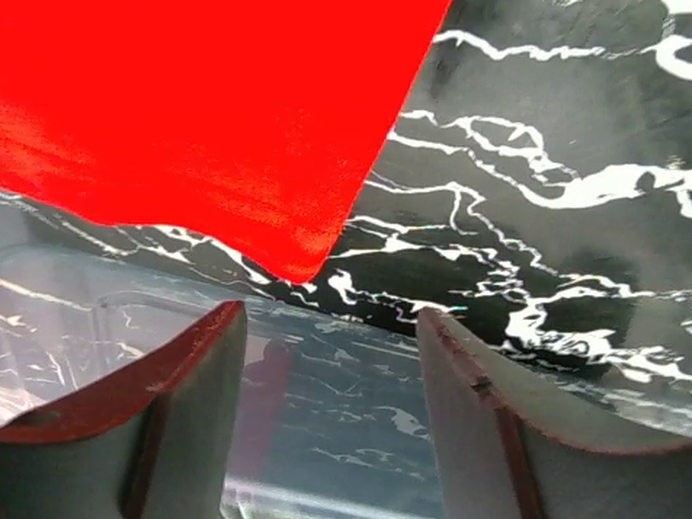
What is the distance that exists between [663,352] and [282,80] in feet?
0.652

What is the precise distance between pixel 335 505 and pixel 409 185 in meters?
0.101

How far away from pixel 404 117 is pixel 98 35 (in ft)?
0.277

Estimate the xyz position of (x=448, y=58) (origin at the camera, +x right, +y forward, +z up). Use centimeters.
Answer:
(2.6, 14.5, 5.2)

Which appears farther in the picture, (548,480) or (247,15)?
(247,15)

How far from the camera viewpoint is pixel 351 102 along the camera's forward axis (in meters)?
0.154

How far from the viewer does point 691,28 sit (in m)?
0.131

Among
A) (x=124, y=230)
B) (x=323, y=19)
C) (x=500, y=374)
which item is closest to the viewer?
(x=500, y=374)

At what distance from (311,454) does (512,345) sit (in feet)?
0.359

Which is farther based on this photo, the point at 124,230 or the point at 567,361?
the point at 567,361

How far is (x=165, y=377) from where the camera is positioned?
9.2cm

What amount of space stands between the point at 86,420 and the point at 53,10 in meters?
0.114

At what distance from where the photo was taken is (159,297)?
0.245 m

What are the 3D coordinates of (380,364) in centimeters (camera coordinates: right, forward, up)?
(1.5, 24.7, -4.5)

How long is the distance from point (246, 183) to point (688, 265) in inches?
6.05

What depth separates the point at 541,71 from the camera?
0.475ft

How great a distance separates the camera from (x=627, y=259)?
0.651 ft

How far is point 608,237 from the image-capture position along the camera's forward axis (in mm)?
191

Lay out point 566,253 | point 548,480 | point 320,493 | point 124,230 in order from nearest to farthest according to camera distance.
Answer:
1. point 548,480
2. point 320,493
3. point 566,253
4. point 124,230

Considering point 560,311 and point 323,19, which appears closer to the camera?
point 323,19

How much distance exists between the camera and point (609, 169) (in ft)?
0.549

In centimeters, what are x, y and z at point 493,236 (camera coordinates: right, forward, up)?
(5.1, 19.7, 0.8)

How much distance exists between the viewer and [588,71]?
0.470 ft
